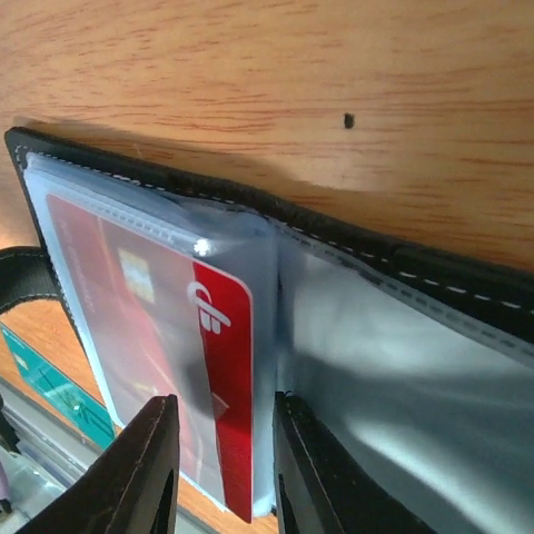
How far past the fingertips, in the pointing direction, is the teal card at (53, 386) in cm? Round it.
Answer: 10
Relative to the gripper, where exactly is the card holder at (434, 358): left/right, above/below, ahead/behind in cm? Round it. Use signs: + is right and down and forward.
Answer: [3, -3, -2]
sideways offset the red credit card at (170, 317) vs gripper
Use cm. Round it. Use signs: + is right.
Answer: -1
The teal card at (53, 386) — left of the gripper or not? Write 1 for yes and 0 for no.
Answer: 1
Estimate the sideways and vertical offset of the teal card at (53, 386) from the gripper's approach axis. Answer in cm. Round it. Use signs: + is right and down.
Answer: [-9, 8]
